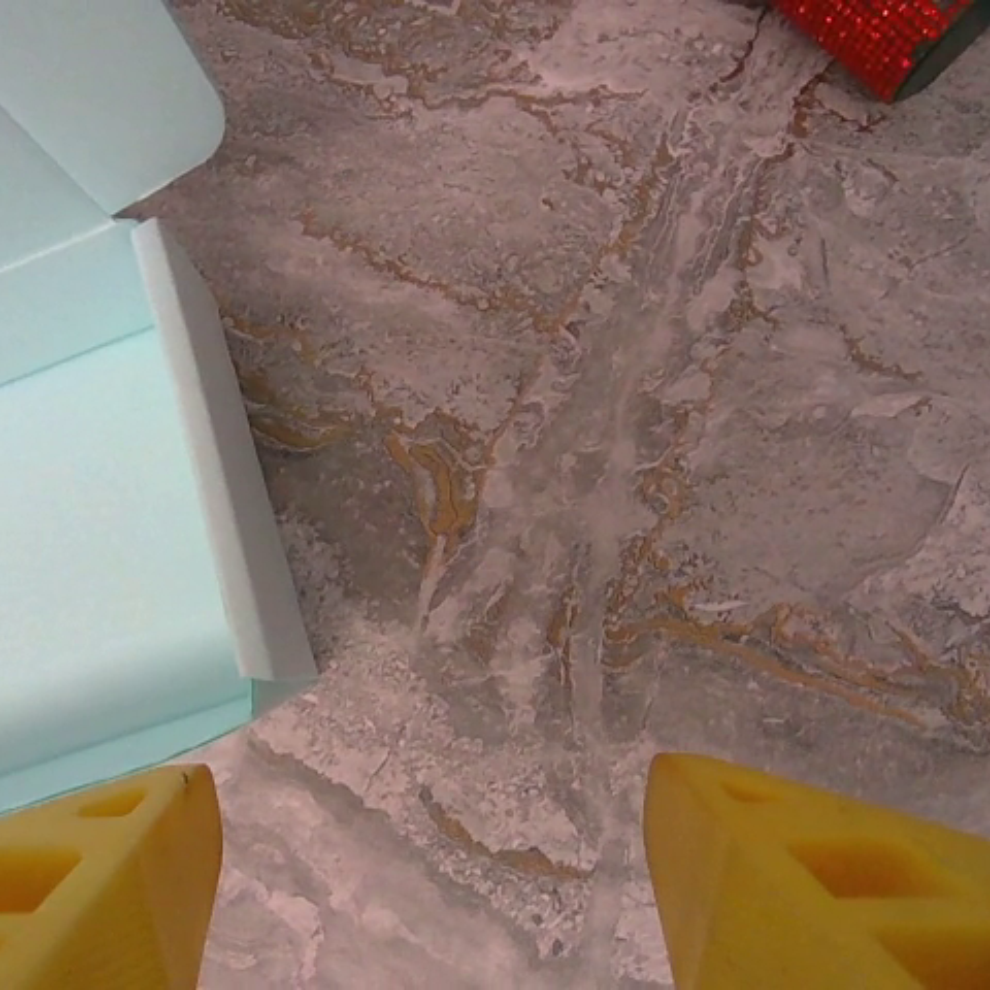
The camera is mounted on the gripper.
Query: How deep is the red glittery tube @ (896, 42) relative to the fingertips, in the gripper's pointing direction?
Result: 12.1 cm
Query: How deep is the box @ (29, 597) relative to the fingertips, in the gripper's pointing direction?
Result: 10.2 cm
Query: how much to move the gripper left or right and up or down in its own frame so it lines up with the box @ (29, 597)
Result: 10.0 cm to the left and 3.7 cm down
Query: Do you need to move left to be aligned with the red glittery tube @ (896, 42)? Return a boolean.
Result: False
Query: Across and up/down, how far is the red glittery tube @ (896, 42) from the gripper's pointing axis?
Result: 9.8 cm to the right and 8.7 cm up
